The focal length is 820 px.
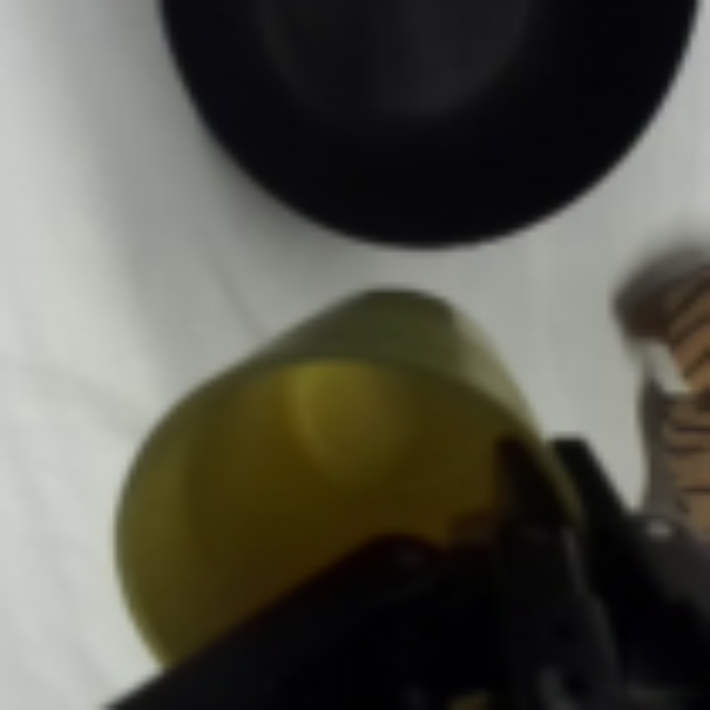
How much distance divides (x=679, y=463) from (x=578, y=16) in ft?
0.61

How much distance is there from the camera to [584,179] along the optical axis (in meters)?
0.29

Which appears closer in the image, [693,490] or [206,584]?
[206,584]

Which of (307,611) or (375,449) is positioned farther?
(375,449)

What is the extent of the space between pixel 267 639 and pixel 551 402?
298 millimetres

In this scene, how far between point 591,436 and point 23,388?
25.7 centimetres

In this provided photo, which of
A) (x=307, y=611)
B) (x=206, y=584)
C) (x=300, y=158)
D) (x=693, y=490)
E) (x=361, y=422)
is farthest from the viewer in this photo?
(x=693, y=490)

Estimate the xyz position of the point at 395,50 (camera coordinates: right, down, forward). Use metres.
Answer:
(0.016, -0.120, 0.325)

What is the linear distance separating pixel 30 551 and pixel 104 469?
55 mm

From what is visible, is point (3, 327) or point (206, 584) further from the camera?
point (3, 327)

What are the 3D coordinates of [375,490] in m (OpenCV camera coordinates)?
(0.005, 0.034, 0.206)

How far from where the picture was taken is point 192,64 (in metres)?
0.28

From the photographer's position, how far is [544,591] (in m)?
0.10

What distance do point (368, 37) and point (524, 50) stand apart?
62 millimetres

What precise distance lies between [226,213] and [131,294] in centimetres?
5.3

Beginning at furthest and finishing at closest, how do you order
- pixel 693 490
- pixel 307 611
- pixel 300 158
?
1. pixel 693 490
2. pixel 300 158
3. pixel 307 611

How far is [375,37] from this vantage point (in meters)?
0.32

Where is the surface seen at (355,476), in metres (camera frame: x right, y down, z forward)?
(0.000, 0.031, 0.207)

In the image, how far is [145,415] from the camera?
368 mm

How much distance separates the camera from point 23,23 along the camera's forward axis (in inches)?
12.45

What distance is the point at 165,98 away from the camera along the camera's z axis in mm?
327

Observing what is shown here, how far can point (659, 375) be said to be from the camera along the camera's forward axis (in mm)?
337

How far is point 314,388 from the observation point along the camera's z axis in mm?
204
